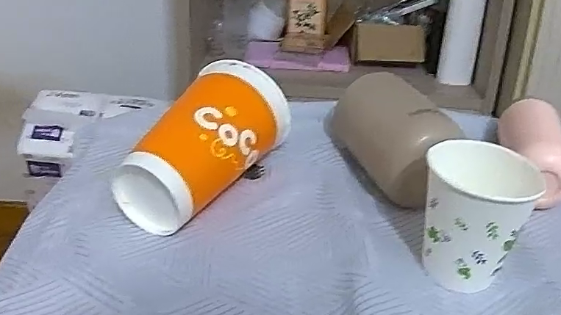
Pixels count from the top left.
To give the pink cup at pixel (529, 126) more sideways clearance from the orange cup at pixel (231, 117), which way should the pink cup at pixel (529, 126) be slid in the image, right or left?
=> Right
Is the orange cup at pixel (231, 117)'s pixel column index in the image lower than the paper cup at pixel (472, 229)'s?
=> Yes
